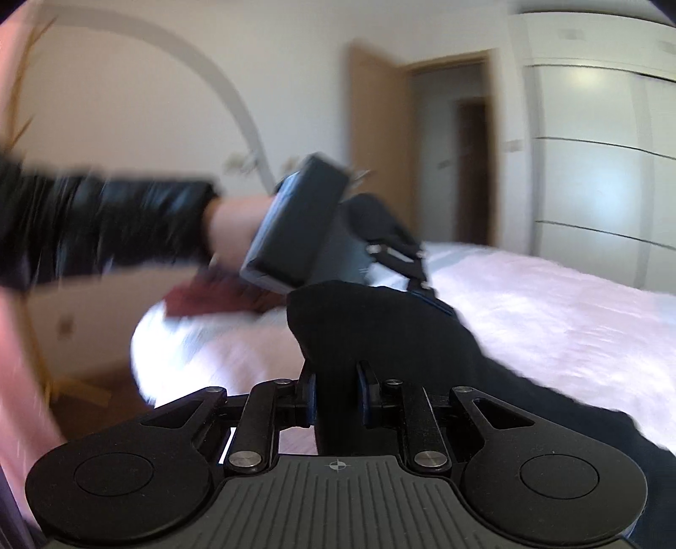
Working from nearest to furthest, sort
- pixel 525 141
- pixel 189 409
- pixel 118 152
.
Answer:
pixel 189 409 → pixel 118 152 → pixel 525 141

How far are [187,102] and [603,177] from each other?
8.657 feet

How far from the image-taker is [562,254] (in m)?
1.841

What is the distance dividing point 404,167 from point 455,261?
62.92 inches

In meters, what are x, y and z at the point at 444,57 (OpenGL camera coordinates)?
(0.873, 2.029, -2.064)

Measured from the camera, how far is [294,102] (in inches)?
70.90

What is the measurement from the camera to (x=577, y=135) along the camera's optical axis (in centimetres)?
151.9

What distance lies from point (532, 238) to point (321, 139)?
1.661 m

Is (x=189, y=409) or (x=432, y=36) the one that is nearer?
(x=189, y=409)

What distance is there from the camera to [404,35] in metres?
2.179

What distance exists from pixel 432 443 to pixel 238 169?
191.3 cm

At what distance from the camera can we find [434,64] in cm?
219.7

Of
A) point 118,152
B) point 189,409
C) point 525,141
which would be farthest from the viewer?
point 525,141

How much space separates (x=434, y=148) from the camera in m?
3.054

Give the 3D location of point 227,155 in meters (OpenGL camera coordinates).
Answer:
(-0.671, 0.803, -1.629)

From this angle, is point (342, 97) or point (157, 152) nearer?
point (157, 152)

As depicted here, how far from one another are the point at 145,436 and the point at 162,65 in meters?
1.967

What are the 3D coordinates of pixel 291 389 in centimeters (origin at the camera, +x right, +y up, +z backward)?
(-1.6, -2.9, -9.3)

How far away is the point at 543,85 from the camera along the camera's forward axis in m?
1.552

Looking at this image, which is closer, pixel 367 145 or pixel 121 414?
pixel 121 414

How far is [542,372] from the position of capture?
1.559 feet

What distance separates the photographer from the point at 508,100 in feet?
5.772

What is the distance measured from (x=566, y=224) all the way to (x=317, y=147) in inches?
71.84
